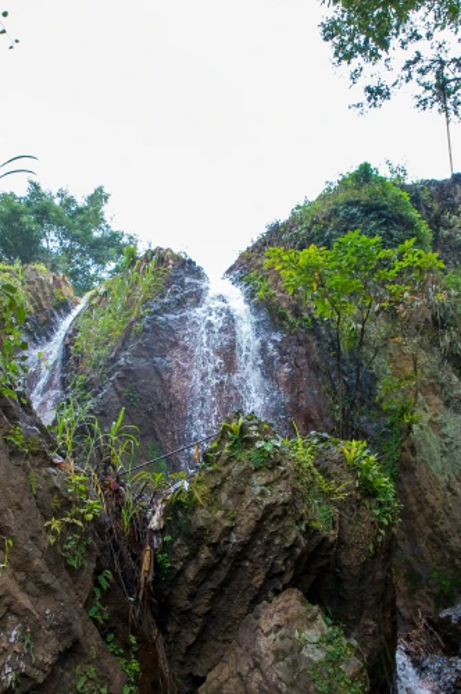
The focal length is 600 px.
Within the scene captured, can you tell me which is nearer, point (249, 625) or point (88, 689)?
point (88, 689)

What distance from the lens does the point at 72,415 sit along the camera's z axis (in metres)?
4.88

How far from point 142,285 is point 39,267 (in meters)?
4.93

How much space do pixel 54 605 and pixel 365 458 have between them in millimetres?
3524

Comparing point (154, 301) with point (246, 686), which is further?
point (154, 301)

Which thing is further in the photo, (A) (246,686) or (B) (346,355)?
(B) (346,355)

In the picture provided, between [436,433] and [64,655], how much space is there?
7980 mm

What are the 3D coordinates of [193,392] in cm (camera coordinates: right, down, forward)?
(-64, 82, 1043)

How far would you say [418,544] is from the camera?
8.94 m

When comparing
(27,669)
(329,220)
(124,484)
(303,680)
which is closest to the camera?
(27,669)

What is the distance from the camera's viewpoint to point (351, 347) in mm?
10499

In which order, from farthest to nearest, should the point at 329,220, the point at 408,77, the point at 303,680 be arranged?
1. the point at 329,220
2. the point at 408,77
3. the point at 303,680

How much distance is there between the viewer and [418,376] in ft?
34.5

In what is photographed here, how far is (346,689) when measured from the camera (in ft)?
12.9

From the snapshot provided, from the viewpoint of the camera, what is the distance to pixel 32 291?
589 inches

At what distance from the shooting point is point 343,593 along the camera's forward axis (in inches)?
211

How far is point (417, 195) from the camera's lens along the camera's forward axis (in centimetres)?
1530

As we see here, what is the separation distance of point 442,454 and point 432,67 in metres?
5.69

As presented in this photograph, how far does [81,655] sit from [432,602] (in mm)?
6573

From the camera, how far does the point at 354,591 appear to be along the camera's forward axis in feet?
17.7

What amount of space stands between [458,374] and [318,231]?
4.46m

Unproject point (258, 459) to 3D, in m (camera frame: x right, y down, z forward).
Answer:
(0.25, 0.98, 5.06)

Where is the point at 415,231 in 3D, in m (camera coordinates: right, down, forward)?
(3.97, -2.41, 13.10)
